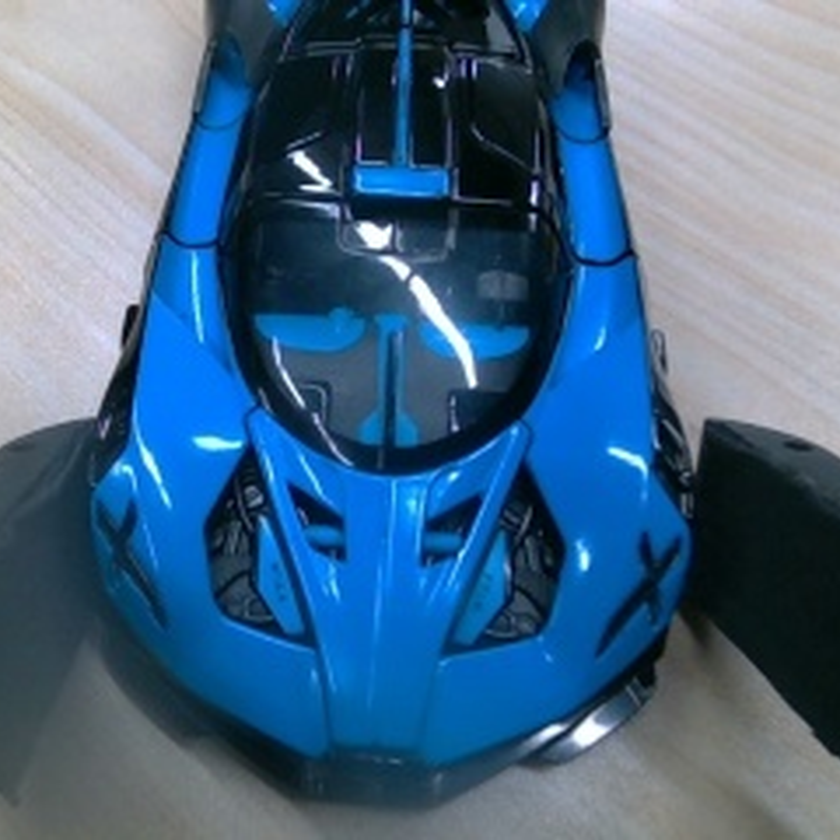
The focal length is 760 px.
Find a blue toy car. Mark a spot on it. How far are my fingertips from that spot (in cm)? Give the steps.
Where the fingertips would meet: pixel (388, 463), depth: about 11.2 cm
Blue toy car: pixel (393, 456), depth: about 7.6 cm
Forward = object depth - fingertip depth = 7.6 - 11.2 = -3.6 cm
Right of the fingertips: about -0.2 cm
Down from the fingertips: about -0.3 cm
Total distance = sqrt(forward^2 + right^2 + down^2) = sqrt((-3.6)^2 + (-0.2)^2 + (-0.3)^2) = 3.6 cm
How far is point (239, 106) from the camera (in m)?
0.096
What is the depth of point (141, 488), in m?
0.075
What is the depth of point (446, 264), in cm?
8.0
